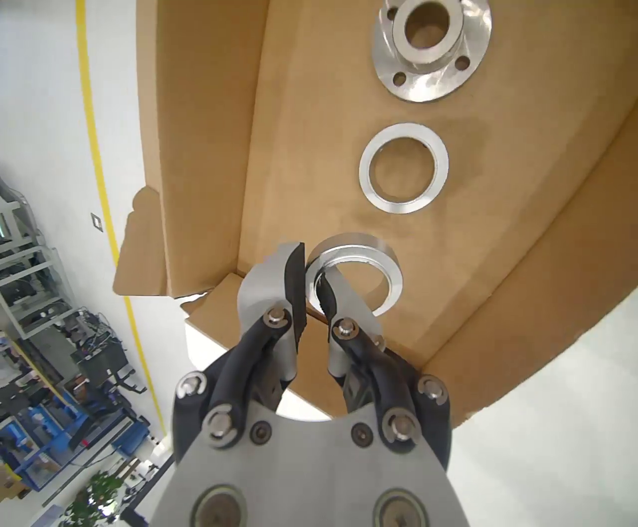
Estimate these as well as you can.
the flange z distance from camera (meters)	0.10
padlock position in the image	padlock not found
